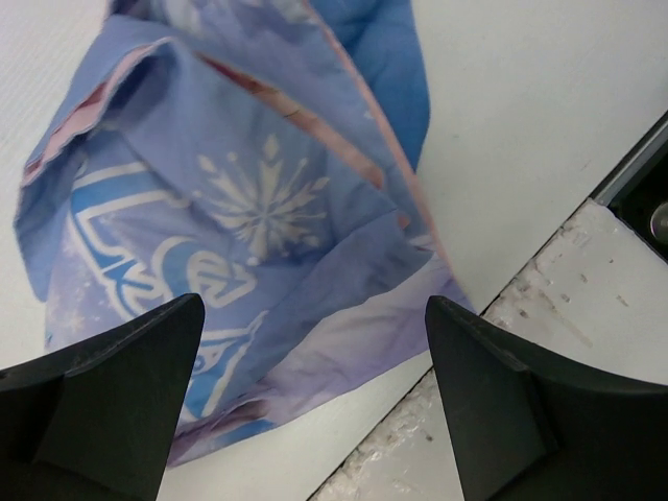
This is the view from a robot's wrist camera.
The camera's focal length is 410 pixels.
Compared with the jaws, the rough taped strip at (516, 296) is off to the right.
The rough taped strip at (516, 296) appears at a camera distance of 27.5 centimeters.
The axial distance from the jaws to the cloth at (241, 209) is 5.8 centimeters.
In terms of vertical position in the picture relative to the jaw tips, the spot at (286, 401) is further down.
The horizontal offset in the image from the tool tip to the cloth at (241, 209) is 3.6 centimeters left.
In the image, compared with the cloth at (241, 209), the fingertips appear lower.
